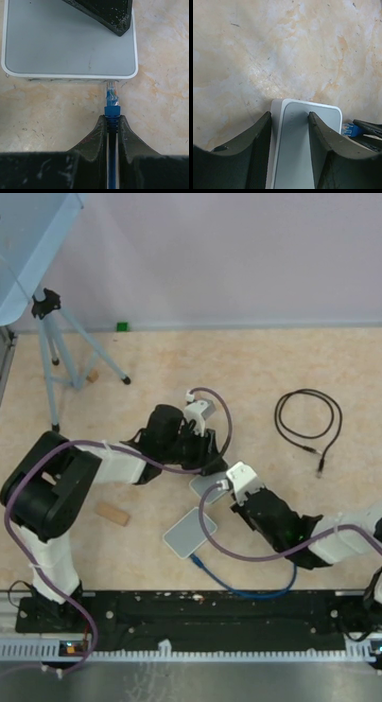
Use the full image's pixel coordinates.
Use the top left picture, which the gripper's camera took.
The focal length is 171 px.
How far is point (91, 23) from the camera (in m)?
0.141
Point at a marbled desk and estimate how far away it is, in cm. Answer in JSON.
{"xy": [188, 79], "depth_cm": 18.6}
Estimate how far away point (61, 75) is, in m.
0.129
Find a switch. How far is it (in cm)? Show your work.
Position in the image: (69, 39)
Opposite edges: (2, 38), (136, 42)
Span in the image = √((136 - 2)² + (42 - 38)²) = 134 px
Physical span ≈ 10.4 cm
Distance from the camera = focal length · physical span / span in the image = 171 · 10.4 / 134 = 13.3 cm
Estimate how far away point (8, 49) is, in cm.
12.1
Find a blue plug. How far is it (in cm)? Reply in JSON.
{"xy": [111, 94], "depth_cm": 14.4}
